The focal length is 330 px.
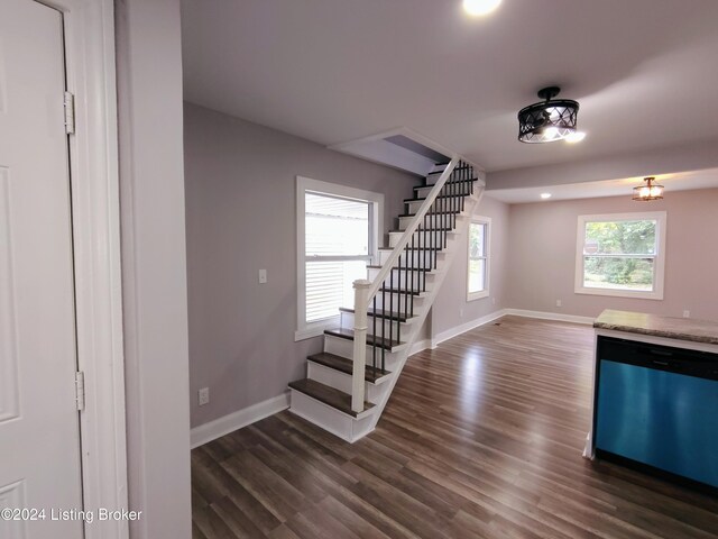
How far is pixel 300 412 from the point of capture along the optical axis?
2912 millimetres

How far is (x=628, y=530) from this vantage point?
5.69 ft

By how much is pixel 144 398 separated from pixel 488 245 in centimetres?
607

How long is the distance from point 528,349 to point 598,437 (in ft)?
8.48

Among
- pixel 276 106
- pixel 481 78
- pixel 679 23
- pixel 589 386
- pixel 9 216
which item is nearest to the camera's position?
pixel 9 216

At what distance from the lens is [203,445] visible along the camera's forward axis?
2.46 metres

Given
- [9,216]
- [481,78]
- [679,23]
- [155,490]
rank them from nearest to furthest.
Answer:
[9,216] → [155,490] → [679,23] → [481,78]

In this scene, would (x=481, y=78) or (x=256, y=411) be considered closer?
(x=481, y=78)

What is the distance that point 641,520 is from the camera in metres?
1.80

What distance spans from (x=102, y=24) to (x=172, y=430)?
1.22 metres

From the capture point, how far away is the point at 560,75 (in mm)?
1979

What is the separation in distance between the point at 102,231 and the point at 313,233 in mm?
2427

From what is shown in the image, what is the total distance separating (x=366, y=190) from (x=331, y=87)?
5.45 feet

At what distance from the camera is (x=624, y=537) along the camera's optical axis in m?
1.69

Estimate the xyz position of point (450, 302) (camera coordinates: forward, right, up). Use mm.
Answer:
(5203, 1436, -520)

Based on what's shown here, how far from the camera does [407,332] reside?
3.14m

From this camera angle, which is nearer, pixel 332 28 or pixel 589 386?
pixel 332 28

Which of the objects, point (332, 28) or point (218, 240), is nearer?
point (332, 28)

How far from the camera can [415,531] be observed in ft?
5.65

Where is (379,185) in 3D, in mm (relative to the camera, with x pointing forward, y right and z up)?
(3961, 248, 999)

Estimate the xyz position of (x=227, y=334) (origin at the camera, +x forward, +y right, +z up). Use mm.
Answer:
(2613, -1040, -509)

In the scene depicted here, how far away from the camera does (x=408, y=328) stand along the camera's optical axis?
3145 millimetres

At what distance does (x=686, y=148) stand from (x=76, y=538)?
4991 mm
